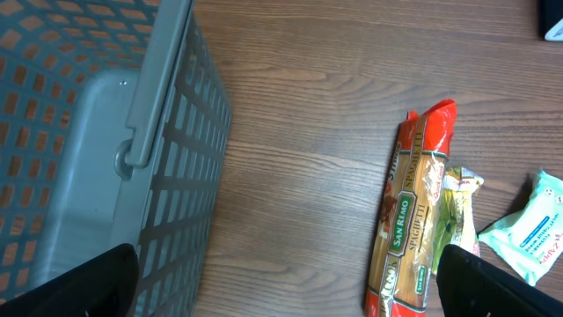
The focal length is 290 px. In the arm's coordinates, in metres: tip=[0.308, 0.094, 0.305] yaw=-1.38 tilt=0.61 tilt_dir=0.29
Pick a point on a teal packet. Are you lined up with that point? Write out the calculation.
Teal packet: at (522, 237)
Where the gripper would land if lowered vertically: (298, 216)
Offset right in the image ≈ 0.279 m
Offset up in the image ≈ -0.022 m
Image right, in the arm's axes = (cos(yaw), sin(yaw)) = (cos(-1.38), sin(-1.38)) = (0.190, -0.982)
Image up, in the arm's axes = (-sin(yaw), cos(yaw)) = (0.982, 0.190)
Move = offset right * image right + offset up * image up = 0.279 * (0.190, -0.982) + (-0.022) * (0.982, 0.190) = (0.031, -0.278) m
Target = tip + move = (0.308, 0.094) + (0.031, -0.278) = (0.339, -0.184) m
Distance to move = sqrt(0.031^2 + (-0.278)^2) = 0.280 m
Lined up (within 0.02 m)? 0.280 >= 0.02, so no
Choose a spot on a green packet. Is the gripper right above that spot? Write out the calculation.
Green packet: at (462, 183)
Where the gripper would land if lowered vertically: (298, 216)
Offset right in the image ≈ 0.199 m
Offset up in the image ≈ 0.043 m
Image right, in the arm's axes = (cos(yaw), sin(yaw)) = (cos(-1.38), sin(-1.38)) = (0.190, -0.982)
Image up, in the arm's axes = (-sin(yaw), cos(yaw)) = (0.982, 0.190)
Move = offset right * image right + offset up * image up = 0.199 * (0.190, -0.982) + 0.043 * (0.982, 0.190) = (0.080, -0.187) m
Target = tip + move = (0.308, 0.094) + (0.080, -0.187) = (0.388, -0.093) m
Distance to move = sqrt(0.080^2 + (-0.187)^2) = 0.203 m
Lined up (within 0.02 m)? 0.203 >= 0.02, so no
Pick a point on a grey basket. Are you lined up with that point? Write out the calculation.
Grey basket: at (116, 114)
Where the gripper would land if lowered vertically: (298, 216)
Offset right in the image ≈ -0.284 m
Offset up in the image ≈ 0.154 m
Image right, in the arm's axes = (cos(yaw), sin(yaw)) = (cos(-1.38), sin(-1.38)) = (0.190, -0.982)
Image up, in the arm's axes = (-sin(yaw), cos(yaw)) = (0.982, 0.190)
Move = offset right * image right + offset up * image up = -0.284 * (0.190, -0.982) + 0.154 * (0.982, 0.190) = (0.097, 0.308) m
Target = tip + move = (0.308, 0.094) + (0.097, 0.308) = (0.405, 0.402) m
Distance to move = sqrt(0.097^2 + 0.308^2) = 0.323 m
Lined up (within 0.02 m)? 0.323 >= 0.02, so no
